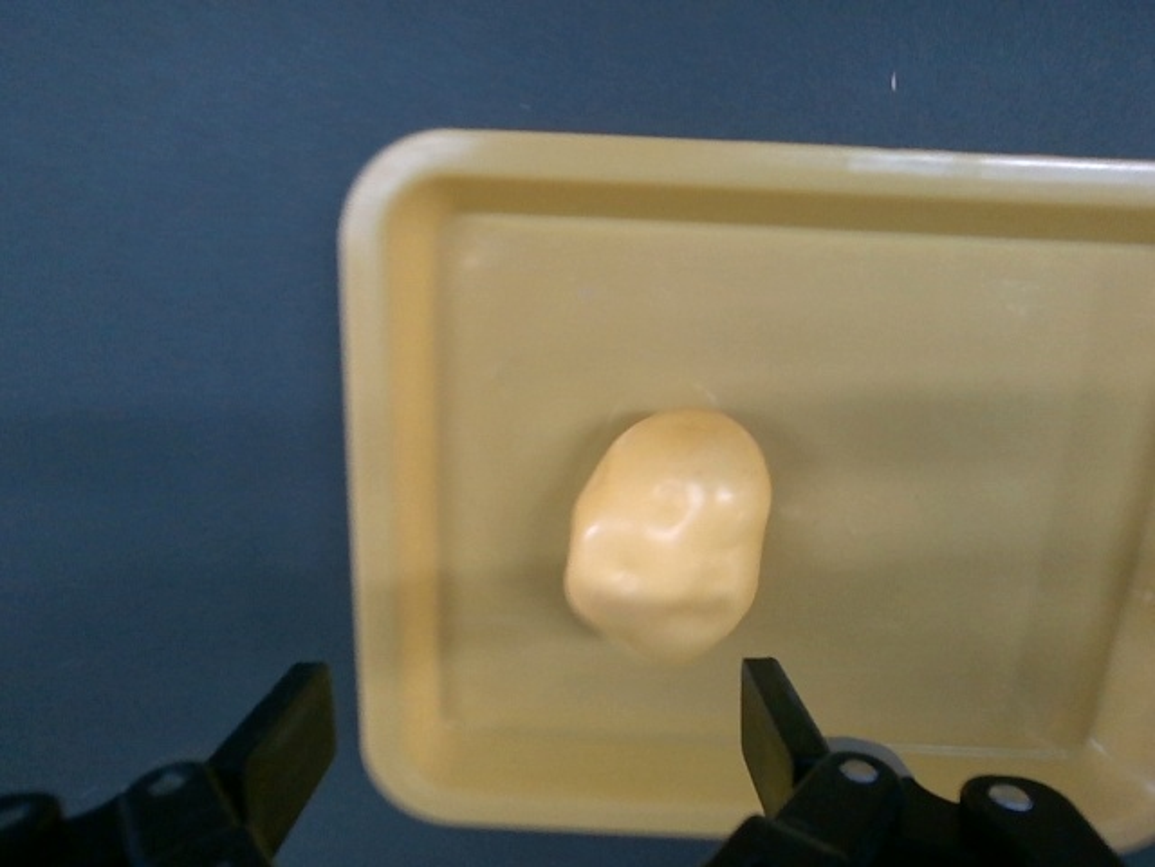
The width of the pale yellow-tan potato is 0.068 m.
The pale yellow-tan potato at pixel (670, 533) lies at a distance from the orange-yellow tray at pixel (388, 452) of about 0.104 m.
